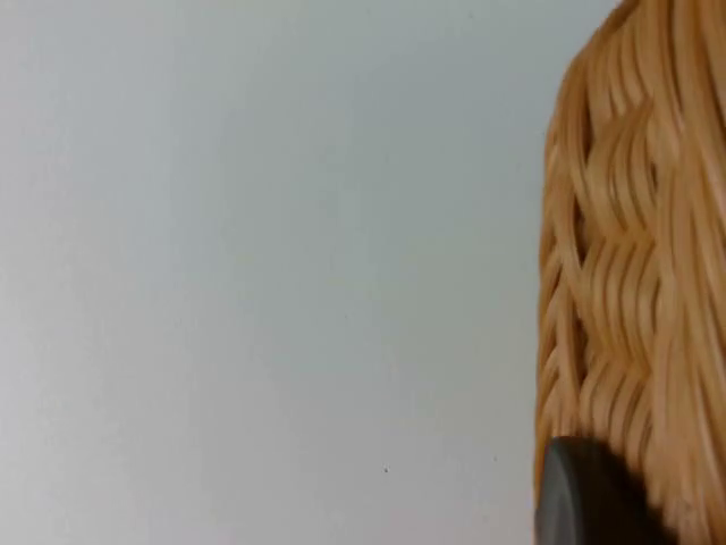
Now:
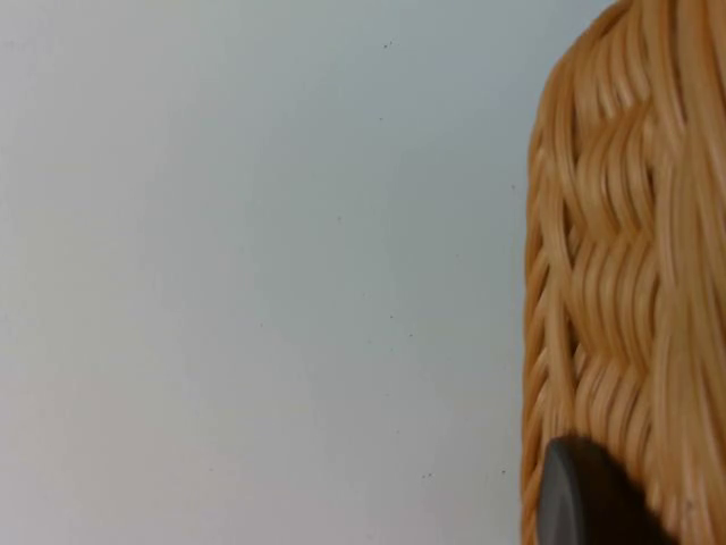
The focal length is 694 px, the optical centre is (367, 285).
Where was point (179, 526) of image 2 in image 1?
[320, 367]
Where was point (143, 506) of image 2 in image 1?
[283, 350]
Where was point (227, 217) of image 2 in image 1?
[335, 37]
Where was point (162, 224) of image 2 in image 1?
[266, 55]
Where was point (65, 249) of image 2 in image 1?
[172, 96]
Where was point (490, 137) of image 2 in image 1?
out of view
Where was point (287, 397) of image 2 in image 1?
[419, 233]
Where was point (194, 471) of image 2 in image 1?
[329, 314]
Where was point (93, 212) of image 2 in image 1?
[195, 52]
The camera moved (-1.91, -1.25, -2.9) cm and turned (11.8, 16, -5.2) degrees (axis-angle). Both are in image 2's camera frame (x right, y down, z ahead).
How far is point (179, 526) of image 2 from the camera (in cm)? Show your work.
Match in image 1: (320, 367)
Lens distortion: small
Without the rotation = (320, 367) rotated by (-11.8, -16, 5.2) degrees = (93, 514)
Disparity in x = 93 − 179 = -86 px
Pixels from centre = 93 − 367 = -274 px
Depth = (focal length × move right − pixels from centre × move ahead) ÷ disparity = (694 × (-1.91) − (-274) × (-2.9)) ÷ (-86) = (-1325.54 − 794.6) ÷ (-86) = -2120.14 ÷ (-86) = 24.7 cm
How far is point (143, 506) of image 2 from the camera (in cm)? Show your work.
Match in image 1: (283, 350)
Lens distortion: small
Without the rotation = (283, 350) rotated by (-11.8, -16, 5.2) degrees = (51, 493)
Disparity in x = 51 − 143 = -92 px
Pixels from centre = 51 − 367 = -316 px
Depth = (focal length × move right − pixels from centre × move ahead) ÷ disparity = (694 × (-1.91) − (-316) × (-2.9)) ÷ (-92) = (-1325.54 − 916.4) ÷ (-92) = -2241.94 ÷ (-92) = 24.4 cm
